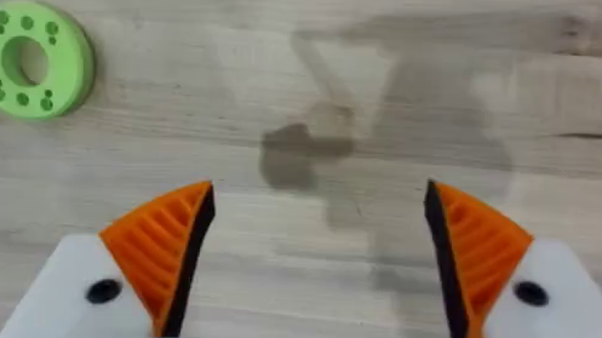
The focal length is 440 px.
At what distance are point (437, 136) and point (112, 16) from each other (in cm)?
27.2

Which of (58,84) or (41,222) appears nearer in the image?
(58,84)

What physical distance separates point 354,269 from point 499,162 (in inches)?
5.77

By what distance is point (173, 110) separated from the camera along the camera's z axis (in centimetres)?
36.1

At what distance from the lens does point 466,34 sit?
329 mm

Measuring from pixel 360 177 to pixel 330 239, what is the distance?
0.059 meters

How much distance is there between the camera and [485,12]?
32.5 cm

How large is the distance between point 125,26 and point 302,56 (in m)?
0.141

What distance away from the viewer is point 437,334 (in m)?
0.381

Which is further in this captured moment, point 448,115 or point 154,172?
point 154,172

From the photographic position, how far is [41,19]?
0.335m

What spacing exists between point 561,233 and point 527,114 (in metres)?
0.102

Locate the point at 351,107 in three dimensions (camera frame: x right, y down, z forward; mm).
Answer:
(40, -49, 348)

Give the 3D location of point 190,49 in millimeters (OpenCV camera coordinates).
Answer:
(-86, -94, 350)

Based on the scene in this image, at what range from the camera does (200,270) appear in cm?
38.8

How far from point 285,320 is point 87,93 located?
253 mm

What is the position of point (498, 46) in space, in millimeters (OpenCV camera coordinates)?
(148, -92, 329)

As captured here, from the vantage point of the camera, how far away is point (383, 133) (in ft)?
1.148

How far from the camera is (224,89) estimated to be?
1.161ft

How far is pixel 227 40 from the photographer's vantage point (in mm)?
346
